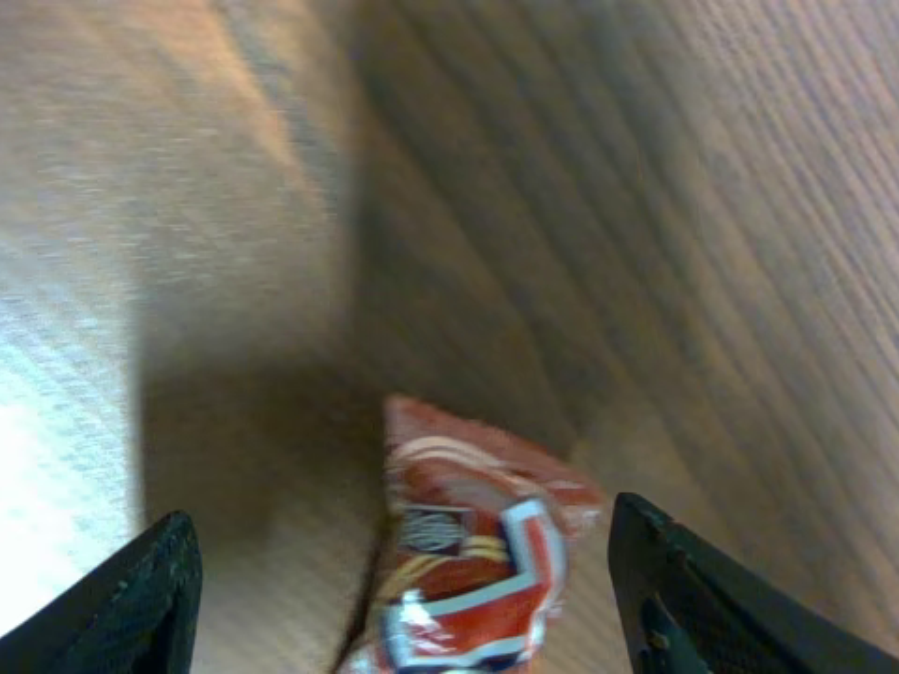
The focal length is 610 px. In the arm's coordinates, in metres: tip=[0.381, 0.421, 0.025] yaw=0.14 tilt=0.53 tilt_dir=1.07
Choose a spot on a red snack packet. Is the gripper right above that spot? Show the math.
Red snack packet: pixel (476, 543)
Where the gripper would land: (343, 506)
Gap right in the image: about 0.017 m
Gap up in the image: about -0.001 m
Image right, in the arm's axes = (cos(yaw), sin(yaw)) = (cos(0.14), sin(0.14)) = (0.990, 0.140)
Image up, in the arm's axes = (-sin(yaw), cos(yaw)) = (-0.140, 0.990)
Move = gap right * image right + gap up * image up = 0.017 * (0.990, 0.140) + (-0.001) * (-0.140, 0.990) = (0.017, 0.001) m
Target = tip + move = (0.381, 0.421) + (0.017, 0.001) = (0.398, 0.422) m
Length of the move = sqrt(0.017^2 + 0.001^2) = 0.017 m
Lined up (within 0.02 m)? 0.017 < 0.02, so yes
